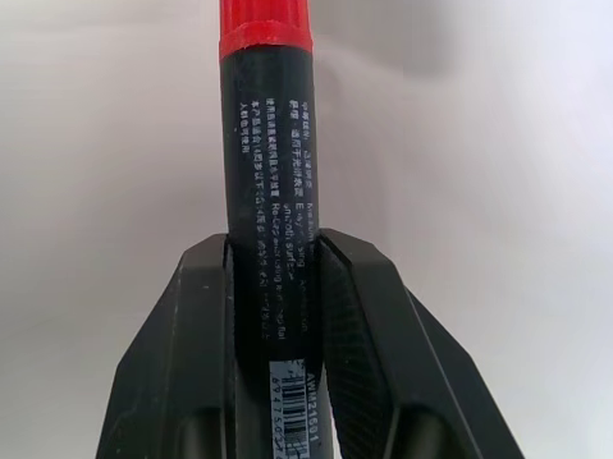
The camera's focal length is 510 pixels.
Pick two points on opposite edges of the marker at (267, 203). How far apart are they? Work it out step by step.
True size ≈ 1.6 cm
Opposite edges: (228, 206), (317, 201)
Size in pixels = √((317 − 228)² + (206 − 201)²) = 89 px
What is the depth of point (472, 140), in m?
0.14
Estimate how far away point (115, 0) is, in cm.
12.9
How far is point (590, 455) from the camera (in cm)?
12.3
